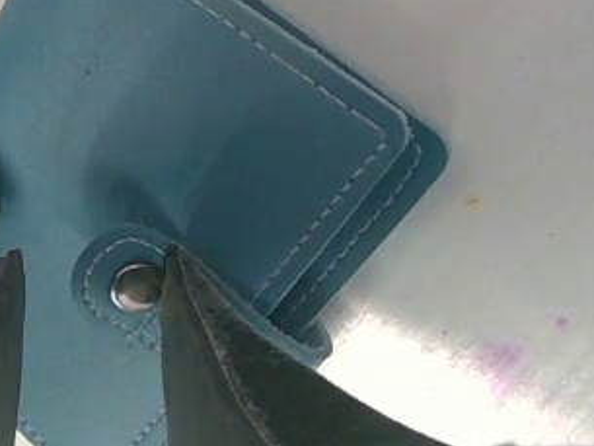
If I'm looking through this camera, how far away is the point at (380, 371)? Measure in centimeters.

16.1 centimetres

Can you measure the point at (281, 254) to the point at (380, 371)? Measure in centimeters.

3.1 centimetres

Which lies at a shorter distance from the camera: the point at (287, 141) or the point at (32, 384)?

The point at (287, 141)

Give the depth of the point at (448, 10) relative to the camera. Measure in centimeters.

13.7 centimetres

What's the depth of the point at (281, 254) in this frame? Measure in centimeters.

14.6 centimetres

